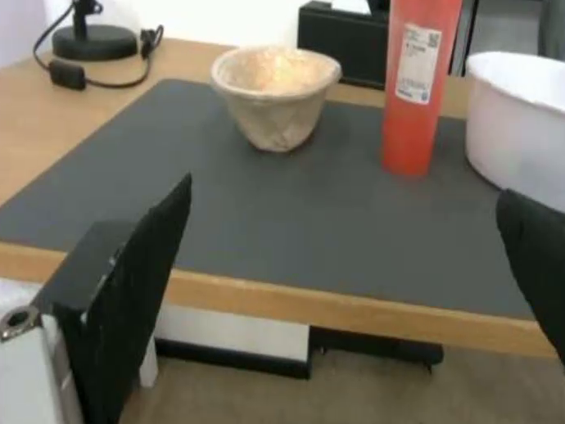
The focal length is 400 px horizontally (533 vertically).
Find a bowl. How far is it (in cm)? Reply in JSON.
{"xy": [269, 110], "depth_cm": 41.8}
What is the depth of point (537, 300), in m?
0.103
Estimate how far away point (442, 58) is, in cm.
41.3
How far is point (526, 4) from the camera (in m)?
2.946
